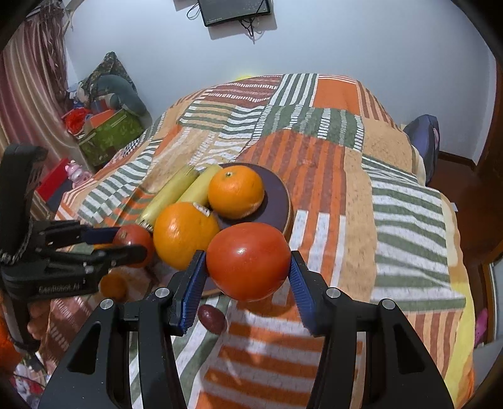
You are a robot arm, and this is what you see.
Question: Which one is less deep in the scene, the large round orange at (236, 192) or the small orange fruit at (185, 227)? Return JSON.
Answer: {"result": "small orange fruit"}

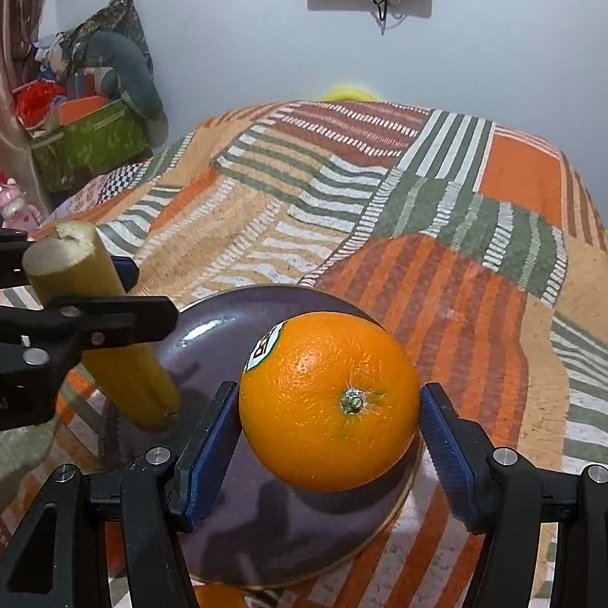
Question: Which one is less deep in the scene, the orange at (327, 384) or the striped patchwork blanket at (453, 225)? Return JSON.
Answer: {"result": "orange"}

